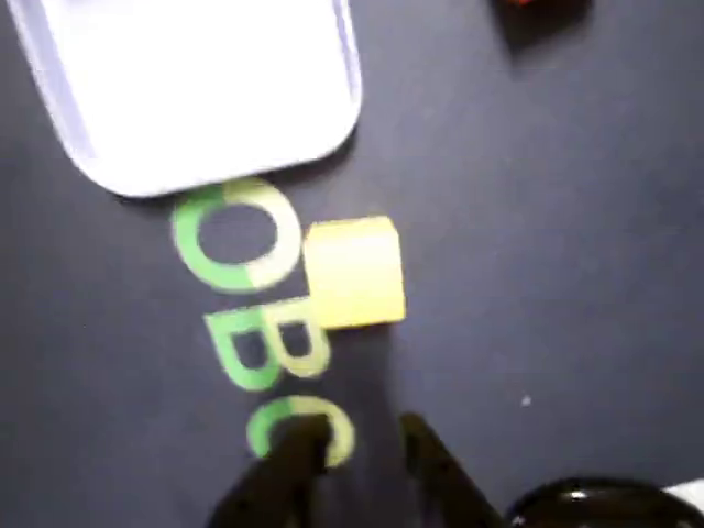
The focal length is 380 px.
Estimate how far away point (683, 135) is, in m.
0.099
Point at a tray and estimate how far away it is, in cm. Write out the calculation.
Pixel: (199, 99)
Endpoints: (42, 99), (361, 99)
Span in the image = 361 - 42 = 319 px
Real span ≈ 7.5 cm
Distance from the camera = focal length · real span / span in the image = 380 · 7.5 / 319 = 8.9 cm
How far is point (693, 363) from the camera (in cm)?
12.6
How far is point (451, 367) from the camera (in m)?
0.126
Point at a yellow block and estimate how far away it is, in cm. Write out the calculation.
Pixel: (352, 274)
Endpoints: (307, 277), (402, 267)
Span in the image = √((402 - 307)² + (277 - 267)²) = 96 px
Real span ≈ 2.3 cm
Distance from the camera = focal length · real span / span in the image = 380 · 2.3 / 96 = 9.1 cm
